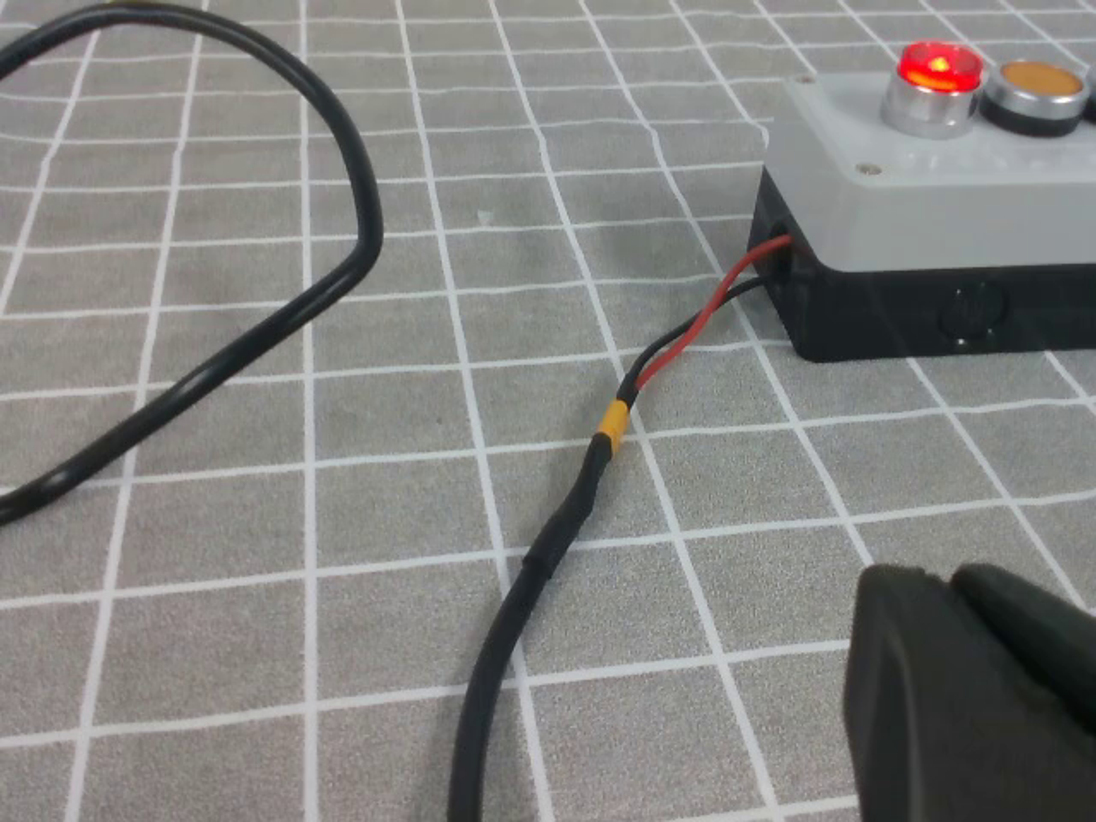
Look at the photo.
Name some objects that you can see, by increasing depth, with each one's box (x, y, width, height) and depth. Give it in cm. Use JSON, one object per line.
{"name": "black cable", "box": [447, 277, 315, 545], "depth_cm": 27.1}
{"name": "black cable", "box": [0, 2, 384, 524], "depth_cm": 27.4}

